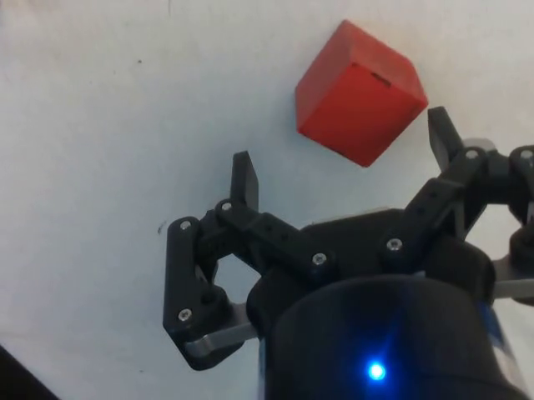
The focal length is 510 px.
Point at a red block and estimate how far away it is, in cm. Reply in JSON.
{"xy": [361, 92], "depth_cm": 25.2}
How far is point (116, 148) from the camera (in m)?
0.344
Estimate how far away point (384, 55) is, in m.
0.273
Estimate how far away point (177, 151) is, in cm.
34.3
